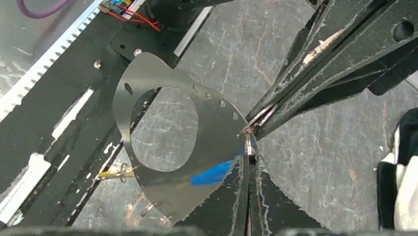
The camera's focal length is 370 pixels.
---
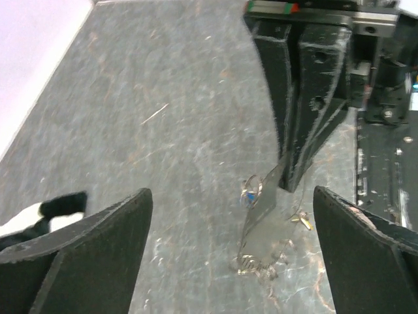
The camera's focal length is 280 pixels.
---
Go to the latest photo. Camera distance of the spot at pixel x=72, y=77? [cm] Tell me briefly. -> It's about 70.6 centimeters away.
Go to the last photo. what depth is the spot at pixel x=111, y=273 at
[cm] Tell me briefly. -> Roughly 10.4 centimeters from the viewpoint.
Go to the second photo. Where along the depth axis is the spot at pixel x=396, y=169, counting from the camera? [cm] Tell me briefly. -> 41.9 centimeters or so.
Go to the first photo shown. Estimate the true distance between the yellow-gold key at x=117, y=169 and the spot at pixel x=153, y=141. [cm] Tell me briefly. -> About 5.6 centimeters, straight-line.
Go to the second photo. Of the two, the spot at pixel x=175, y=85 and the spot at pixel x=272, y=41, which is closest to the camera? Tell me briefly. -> The spot at pixel x=272, y=41 is in front.
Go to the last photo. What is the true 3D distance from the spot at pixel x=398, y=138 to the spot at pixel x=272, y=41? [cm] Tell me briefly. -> Straight line: 40.7 centimeters.
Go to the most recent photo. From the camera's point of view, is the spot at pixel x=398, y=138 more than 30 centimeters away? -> yes
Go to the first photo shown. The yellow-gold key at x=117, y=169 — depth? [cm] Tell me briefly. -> Maybe 44.2 centimeters.
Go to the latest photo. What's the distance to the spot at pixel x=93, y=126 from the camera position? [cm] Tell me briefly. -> Somewhere near 61.5 centimeters.
